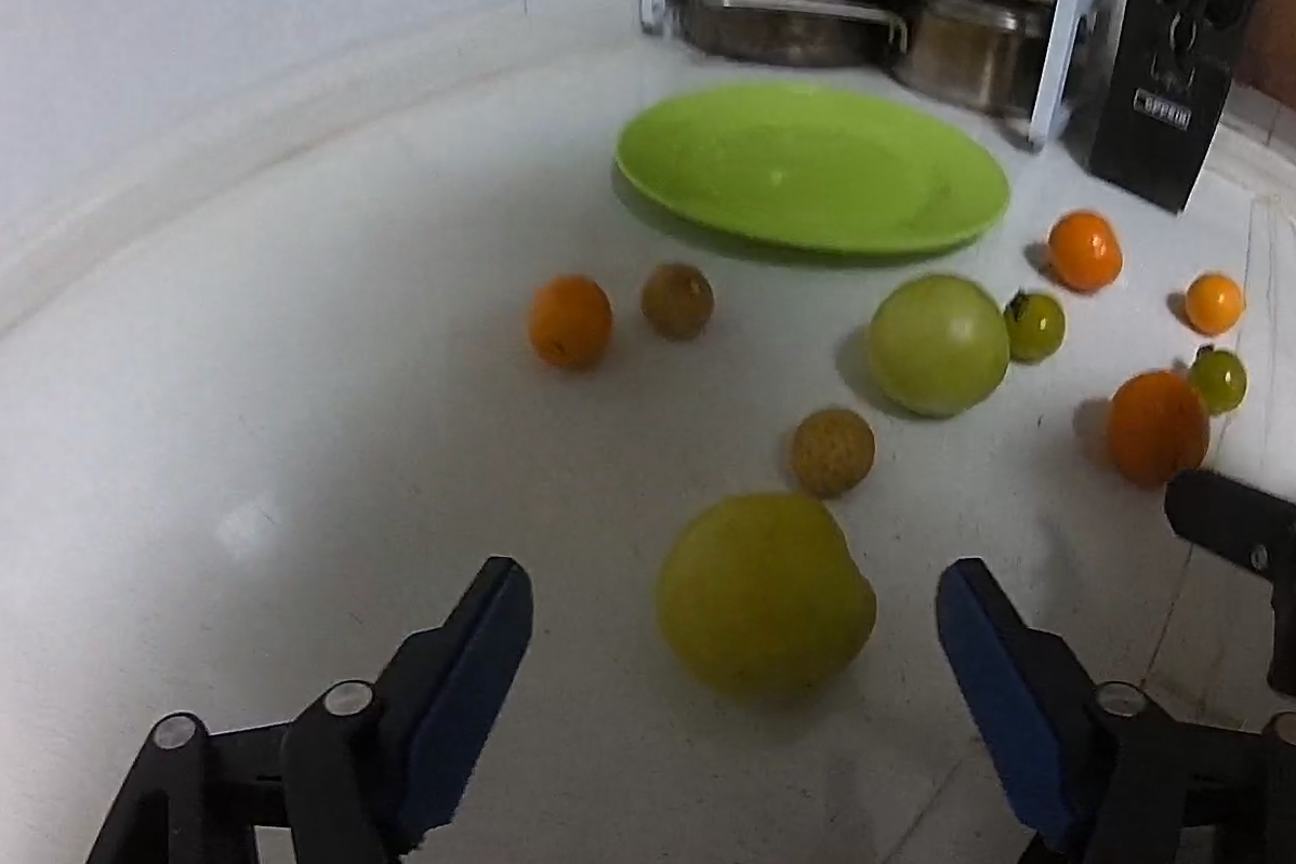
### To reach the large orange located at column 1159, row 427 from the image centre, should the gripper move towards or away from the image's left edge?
Away from.

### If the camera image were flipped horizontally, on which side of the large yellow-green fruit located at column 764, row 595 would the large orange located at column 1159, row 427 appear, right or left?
Left.

